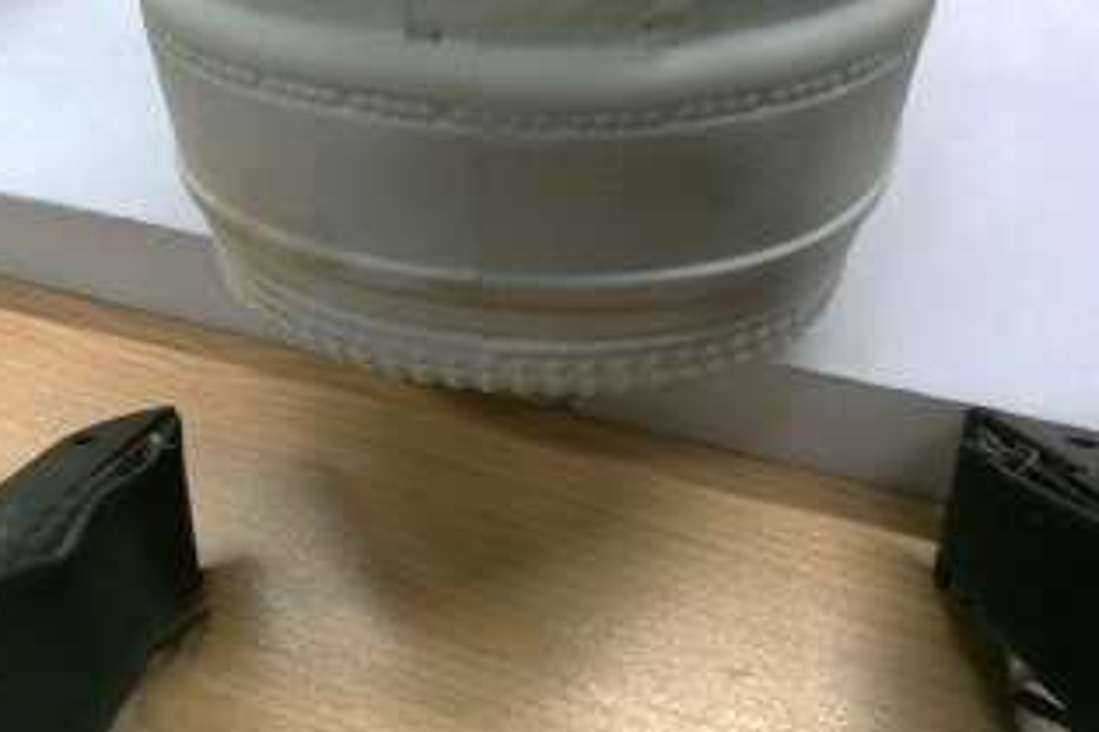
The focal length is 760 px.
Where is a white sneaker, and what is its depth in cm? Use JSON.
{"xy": [537, 173], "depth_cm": 5.9}
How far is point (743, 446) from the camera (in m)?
0.109
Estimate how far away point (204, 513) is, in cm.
10.3
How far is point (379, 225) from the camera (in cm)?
6.5
